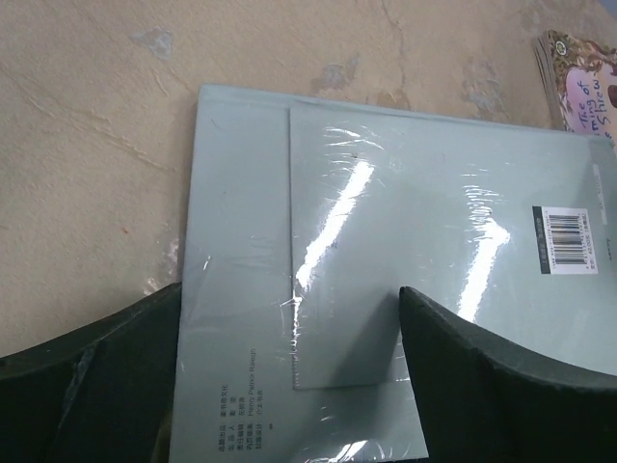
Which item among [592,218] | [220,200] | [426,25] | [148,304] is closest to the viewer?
[148,304]

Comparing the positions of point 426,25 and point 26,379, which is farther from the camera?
point 426,25

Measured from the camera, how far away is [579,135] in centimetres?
20.0

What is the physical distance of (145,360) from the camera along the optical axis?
109mm

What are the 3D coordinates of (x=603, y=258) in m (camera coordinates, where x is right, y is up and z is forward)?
(0.142, -0.011, 0.182)

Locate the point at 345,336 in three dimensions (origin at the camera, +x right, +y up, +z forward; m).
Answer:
(0.012, -0.039, 0.144)

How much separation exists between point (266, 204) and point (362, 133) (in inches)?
2.15

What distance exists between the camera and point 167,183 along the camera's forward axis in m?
0.158

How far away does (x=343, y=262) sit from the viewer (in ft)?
0.495

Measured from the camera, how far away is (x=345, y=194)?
0.517 ft

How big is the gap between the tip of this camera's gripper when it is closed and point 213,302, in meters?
0.031

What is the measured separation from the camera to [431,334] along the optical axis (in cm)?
11.2

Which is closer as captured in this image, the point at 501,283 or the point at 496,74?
the point at 501,283

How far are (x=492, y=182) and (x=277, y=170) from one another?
10.2 centimetres

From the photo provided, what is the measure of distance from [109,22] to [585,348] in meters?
0.256

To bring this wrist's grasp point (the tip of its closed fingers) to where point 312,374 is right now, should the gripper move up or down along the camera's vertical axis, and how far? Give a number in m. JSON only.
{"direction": "down", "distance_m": 0.027}

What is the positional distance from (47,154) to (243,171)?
2.92 inches

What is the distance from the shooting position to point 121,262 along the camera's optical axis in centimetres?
14.5

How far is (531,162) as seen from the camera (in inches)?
7.32

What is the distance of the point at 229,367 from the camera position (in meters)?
0.132

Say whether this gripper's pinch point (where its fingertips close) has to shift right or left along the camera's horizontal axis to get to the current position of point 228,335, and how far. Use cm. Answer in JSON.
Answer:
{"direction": "left", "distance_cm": 2.3}

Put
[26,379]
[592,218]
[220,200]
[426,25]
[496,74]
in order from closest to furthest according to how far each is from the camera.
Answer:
[26,379] < [220,200] < [592,218] < [426,25] < [496,74]

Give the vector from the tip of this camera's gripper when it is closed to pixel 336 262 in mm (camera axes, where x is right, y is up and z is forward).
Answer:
(17, 13, 2)

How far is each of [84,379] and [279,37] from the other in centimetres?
18.2

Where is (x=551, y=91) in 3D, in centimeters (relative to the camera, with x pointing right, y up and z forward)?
(18.9, 11.4, 29.5)

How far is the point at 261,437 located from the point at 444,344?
0.073m

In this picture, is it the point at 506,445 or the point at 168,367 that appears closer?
the point at 506,445
